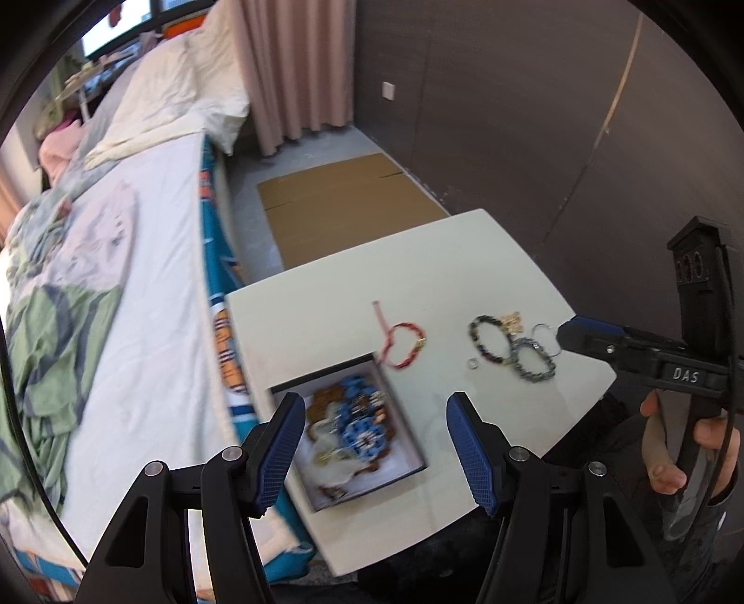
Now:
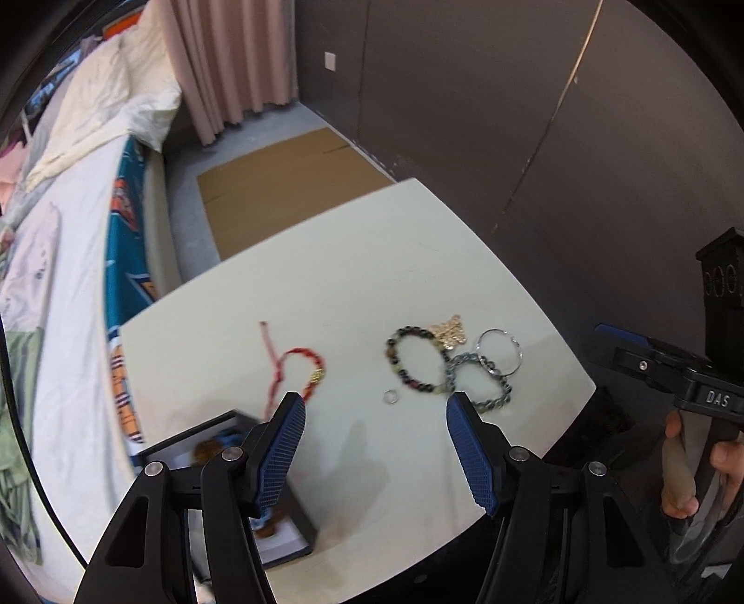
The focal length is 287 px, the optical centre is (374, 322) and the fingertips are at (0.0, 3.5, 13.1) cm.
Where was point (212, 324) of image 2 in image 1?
[327, 299]
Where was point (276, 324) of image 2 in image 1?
[385, 304]
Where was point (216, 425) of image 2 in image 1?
[345, 369]
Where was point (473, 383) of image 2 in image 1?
[529, 359]
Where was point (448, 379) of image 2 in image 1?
[512, 354]
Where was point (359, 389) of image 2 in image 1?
[450, 356]
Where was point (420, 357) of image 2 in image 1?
[492, 337]
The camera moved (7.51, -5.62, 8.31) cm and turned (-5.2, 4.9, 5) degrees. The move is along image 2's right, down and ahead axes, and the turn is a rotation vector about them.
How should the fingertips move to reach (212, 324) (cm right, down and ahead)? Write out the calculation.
Match in image 1: (327, 299)
Lens distortion: too large to triangulate
Depth by eye ≈ 26.1 cm
Right of the camera ≈ -16.5 cm
Down from the camera ≈ 0.1 cm
Offset = (right, down, depth) − fingertips = (-16.5, 0.1, 26.1) − (0.0, 3.5, 13.1) = (-16.5, -3.4, 13.0) cm
Between the fingers? no
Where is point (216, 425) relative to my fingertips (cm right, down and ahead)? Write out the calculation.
Match in image 1: (345, 369)
Lens distortion: too large to triangulate
Depth by eye ≈ 17.8 cm
Right of the camera ≈ -11.6 cm
Down from the camera ≈ 7.6 cm
Offset = (right, down, depth) − fingertips = (-11.6, 7.6, 17.8) − (0.0, 3.5, 13.1) = (-11.6, 4.1, 4.7) cm
Between the fingers? no
